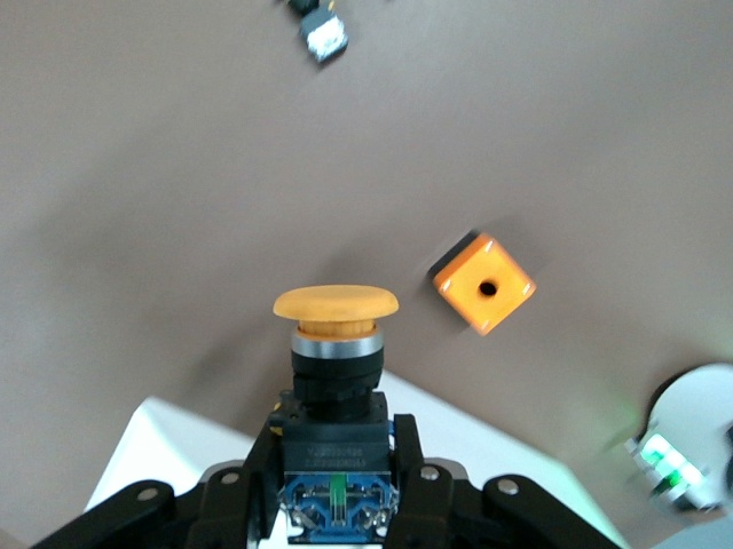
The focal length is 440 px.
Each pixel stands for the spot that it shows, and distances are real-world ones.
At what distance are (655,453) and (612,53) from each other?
19.98 inches

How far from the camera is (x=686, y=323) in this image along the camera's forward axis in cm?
56.7

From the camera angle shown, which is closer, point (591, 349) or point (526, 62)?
point (526, 62)

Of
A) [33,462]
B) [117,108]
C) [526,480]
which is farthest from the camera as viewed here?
[33,462]

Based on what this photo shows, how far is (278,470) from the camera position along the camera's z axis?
14.0 cm

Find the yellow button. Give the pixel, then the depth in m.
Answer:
(335, 378), 0.137 m

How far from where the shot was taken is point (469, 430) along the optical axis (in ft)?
1.783

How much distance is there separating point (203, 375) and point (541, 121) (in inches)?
19.31

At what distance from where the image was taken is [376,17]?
0.439 meters

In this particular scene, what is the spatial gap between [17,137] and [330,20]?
339 millimetres

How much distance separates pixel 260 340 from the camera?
0.533 m

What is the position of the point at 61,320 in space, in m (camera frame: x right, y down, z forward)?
(-0.357, 0.052, 0.508)

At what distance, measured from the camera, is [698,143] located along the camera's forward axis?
49.7 cm

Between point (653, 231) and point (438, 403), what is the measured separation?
334 millimetres

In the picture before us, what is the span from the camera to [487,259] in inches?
18.06

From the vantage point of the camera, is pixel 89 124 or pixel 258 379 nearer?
pixel 89 124

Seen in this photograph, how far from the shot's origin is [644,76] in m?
0.471

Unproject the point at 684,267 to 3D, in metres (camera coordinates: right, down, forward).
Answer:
(0.389, -0.011, 0.542)
